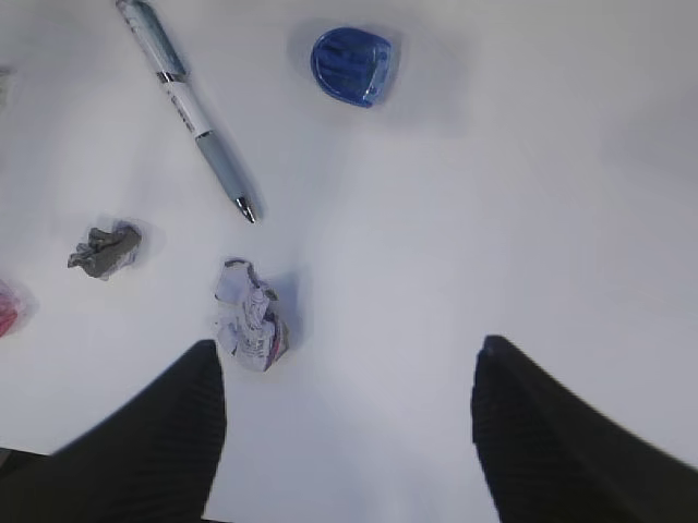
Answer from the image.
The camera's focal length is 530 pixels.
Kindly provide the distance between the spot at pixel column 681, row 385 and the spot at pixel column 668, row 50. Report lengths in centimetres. About 19.1 cm
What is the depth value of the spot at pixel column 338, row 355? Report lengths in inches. About 12.6 in
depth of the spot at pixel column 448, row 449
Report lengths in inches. About 12.8 in
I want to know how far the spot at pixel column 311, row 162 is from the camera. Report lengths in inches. About 12.0 in
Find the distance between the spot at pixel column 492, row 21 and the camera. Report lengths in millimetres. About 293 mm
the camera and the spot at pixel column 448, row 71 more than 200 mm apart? Yes
